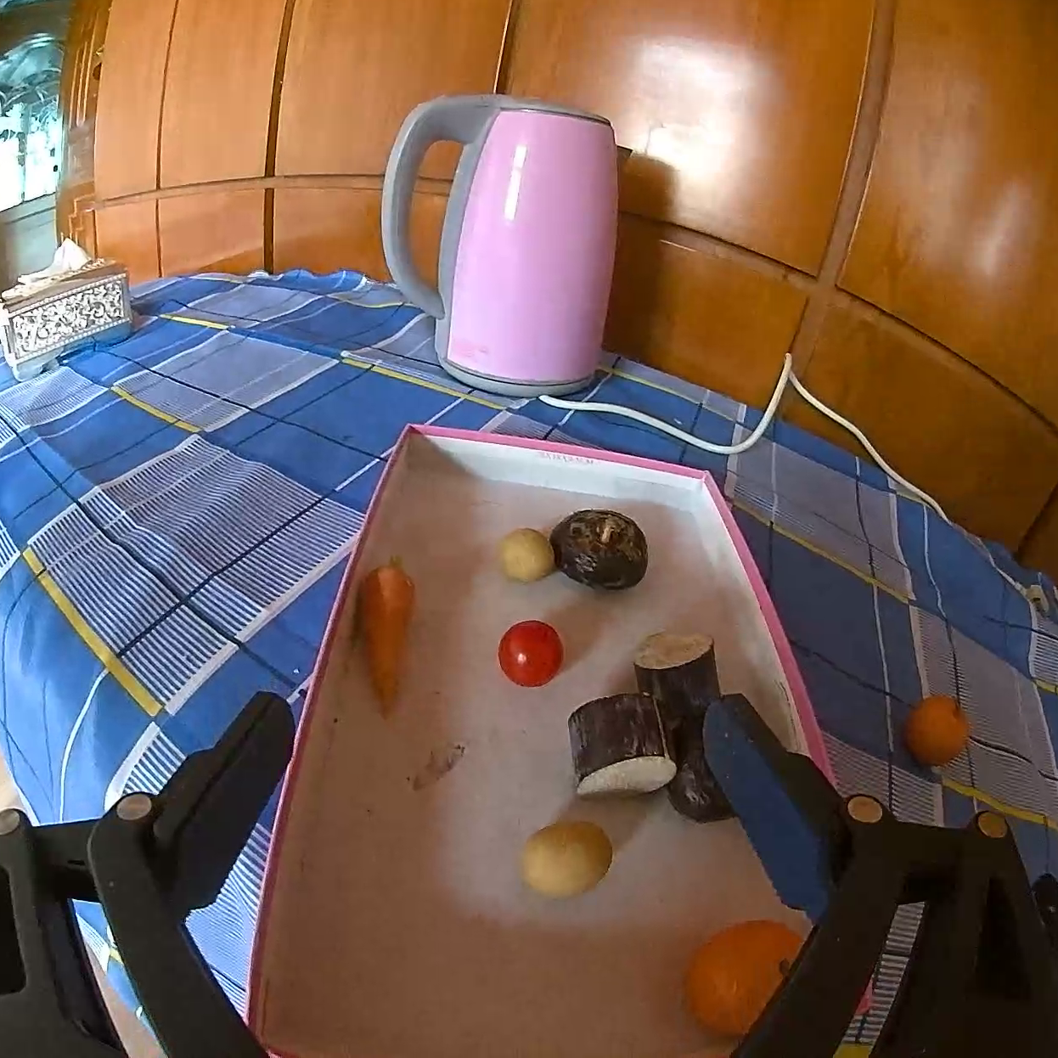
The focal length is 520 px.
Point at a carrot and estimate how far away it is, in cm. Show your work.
Pixel: (388, 621)
Opposite edges: (374, 696), (391, 562)
Apparent size = √((391 − 374)² + (696 − 562)²) = 135 px
Real size ≈ 5.5 cm
Distance = focal length × real size / apparent size = 520 × 5.5 / 135 = 21.2 cm
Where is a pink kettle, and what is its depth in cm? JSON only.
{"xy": [520, 252], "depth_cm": 34.2}
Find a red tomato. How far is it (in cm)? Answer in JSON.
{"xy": [530, 653], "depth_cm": 19.5}
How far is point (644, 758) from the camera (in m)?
0.150
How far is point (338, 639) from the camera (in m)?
0.184
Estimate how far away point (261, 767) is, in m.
0.087
